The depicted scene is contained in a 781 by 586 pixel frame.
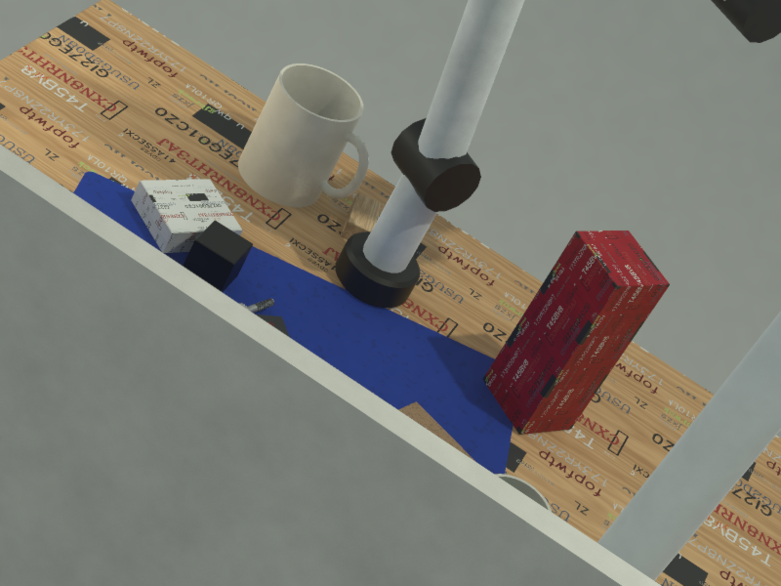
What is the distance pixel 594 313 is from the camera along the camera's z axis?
1.682m

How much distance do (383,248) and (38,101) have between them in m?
0.376

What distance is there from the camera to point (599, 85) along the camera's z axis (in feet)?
13.926

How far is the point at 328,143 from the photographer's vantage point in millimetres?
1845

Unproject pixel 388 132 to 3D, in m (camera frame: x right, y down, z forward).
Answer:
(-0.005, -0.321, 3.709)

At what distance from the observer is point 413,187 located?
5.762 feet

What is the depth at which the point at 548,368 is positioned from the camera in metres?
1.734

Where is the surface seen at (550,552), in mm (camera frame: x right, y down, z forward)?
(90, 147, 1051)

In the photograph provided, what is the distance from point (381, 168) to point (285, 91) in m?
1.773

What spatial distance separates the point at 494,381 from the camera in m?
1.796

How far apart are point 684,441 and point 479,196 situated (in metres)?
2.376

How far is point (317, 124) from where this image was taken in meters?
1.826

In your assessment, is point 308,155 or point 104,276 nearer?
point 104,276

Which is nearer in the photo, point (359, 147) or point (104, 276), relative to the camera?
point (104, 276)

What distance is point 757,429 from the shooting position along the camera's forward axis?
127.8 cm

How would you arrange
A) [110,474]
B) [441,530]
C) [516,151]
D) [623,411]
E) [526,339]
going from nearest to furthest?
[441,530] → [110,474] → [526,339] → [623,411] → [516,151]

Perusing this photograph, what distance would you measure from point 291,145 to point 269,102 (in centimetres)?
5.0
